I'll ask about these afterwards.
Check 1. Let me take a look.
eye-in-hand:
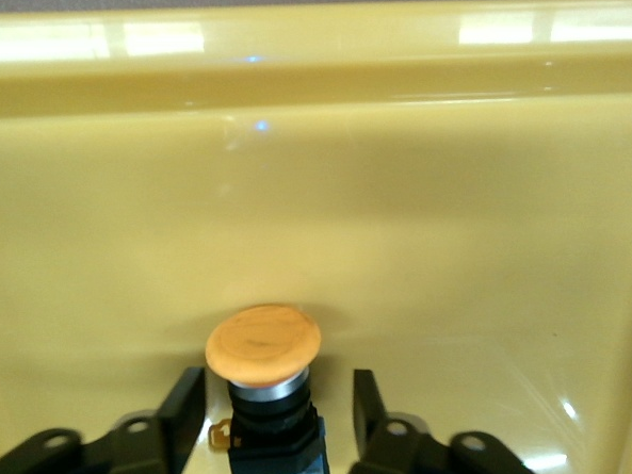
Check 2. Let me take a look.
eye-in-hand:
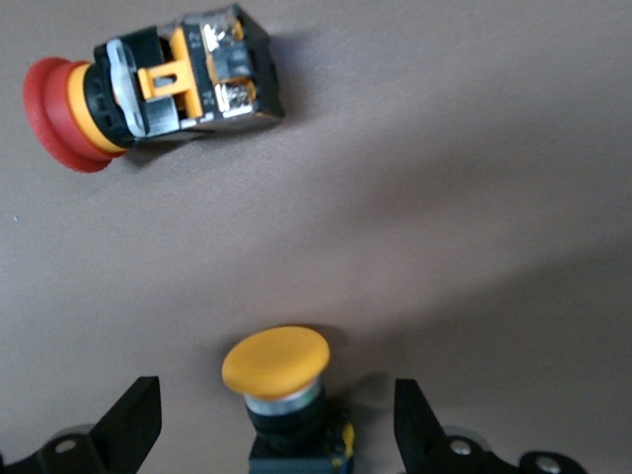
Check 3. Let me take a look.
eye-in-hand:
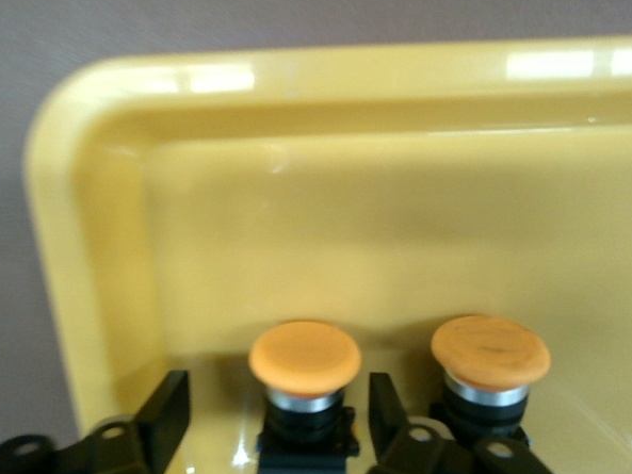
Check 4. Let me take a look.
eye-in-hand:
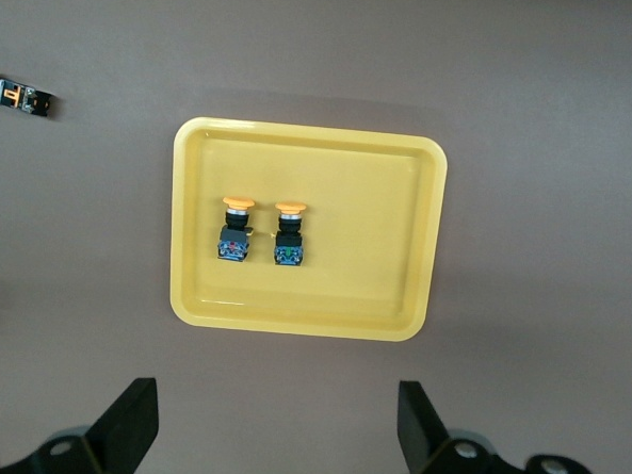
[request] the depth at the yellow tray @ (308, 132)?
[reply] roughly 503 mm
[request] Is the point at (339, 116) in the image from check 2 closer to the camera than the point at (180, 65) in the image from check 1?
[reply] no
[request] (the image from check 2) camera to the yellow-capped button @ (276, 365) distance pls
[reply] roughly 139 mm
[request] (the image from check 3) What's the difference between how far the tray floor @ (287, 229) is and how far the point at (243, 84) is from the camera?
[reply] roughly 37 mm
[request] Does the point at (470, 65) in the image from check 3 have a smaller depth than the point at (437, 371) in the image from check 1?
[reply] yes
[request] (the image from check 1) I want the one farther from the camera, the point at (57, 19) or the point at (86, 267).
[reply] the point at (86, 267)
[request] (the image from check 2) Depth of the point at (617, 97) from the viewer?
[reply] roughly 128 mm
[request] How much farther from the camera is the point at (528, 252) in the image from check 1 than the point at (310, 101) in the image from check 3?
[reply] 39 mm
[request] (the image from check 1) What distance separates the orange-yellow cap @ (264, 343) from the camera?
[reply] roughly 139 mm
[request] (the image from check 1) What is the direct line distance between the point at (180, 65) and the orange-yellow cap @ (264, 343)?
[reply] roughly 91 mm
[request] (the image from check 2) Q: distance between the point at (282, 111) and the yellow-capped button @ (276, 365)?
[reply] roughly 87 mm
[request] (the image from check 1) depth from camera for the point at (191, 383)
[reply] roughly 142 mm
